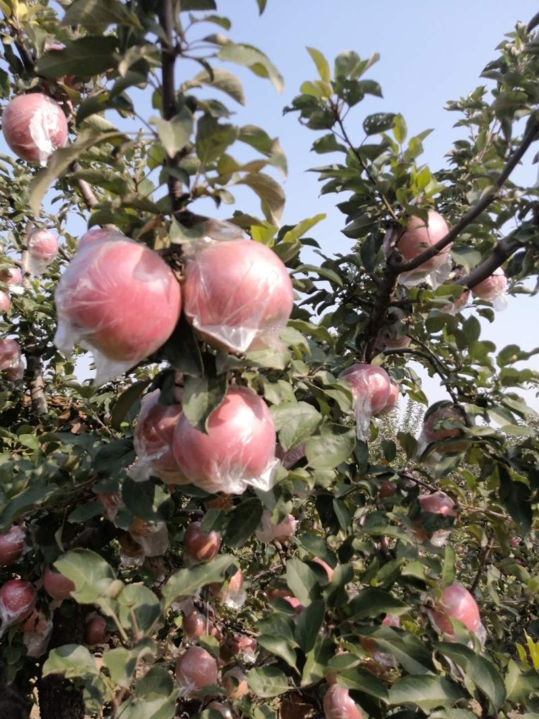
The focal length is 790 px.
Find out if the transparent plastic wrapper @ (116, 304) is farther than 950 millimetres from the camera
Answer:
No
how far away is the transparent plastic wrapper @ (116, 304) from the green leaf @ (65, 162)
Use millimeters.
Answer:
111 millimetres
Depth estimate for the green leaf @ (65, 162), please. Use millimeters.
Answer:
560 millimetres
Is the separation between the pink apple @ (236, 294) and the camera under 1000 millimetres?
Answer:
Yes
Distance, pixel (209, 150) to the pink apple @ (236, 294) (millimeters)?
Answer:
106 millimetres
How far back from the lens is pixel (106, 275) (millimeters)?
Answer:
542 millimetres
